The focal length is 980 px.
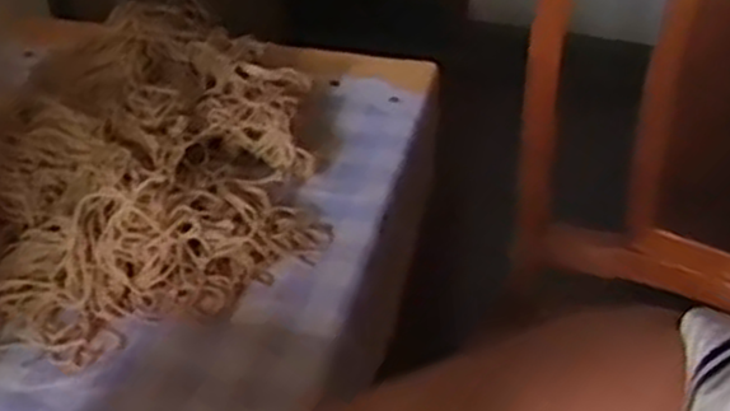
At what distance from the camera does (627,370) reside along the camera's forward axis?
401 mm

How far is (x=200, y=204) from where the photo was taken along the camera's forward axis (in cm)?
66.7

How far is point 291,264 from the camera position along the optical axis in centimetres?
67.1

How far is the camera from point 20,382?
0.594 metres

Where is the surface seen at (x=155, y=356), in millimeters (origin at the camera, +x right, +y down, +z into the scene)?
(-127, 92, 605)

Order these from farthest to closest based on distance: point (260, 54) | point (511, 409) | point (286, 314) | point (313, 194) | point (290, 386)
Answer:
point (260, 54) → point (313, 194) → point (286, 314) → point (290, 386) → point (511, 409)

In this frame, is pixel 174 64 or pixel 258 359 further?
pixel 174 64

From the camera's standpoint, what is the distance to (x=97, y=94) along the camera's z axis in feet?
2.375

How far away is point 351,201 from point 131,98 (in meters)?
0.179

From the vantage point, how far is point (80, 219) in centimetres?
63.3

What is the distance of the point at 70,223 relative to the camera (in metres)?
0.637

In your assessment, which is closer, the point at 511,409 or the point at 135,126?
the point at 511,409

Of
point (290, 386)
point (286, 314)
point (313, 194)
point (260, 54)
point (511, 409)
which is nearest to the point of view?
point (511, 409)

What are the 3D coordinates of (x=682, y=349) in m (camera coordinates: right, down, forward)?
(0.132, 0.060, 0.409)

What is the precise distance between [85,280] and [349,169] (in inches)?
8.66

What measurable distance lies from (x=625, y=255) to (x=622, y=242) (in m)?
0.014

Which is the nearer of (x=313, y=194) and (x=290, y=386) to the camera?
(x=290, y=386)

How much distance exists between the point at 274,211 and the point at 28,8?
70.7 centimetres

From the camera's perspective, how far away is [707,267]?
3.274 ft

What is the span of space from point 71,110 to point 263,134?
0.452 ft

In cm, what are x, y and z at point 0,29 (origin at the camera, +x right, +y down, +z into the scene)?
(-34.3, -16.5, 92.9)

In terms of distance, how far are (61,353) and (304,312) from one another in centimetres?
15.1

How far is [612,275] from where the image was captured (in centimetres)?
105.1
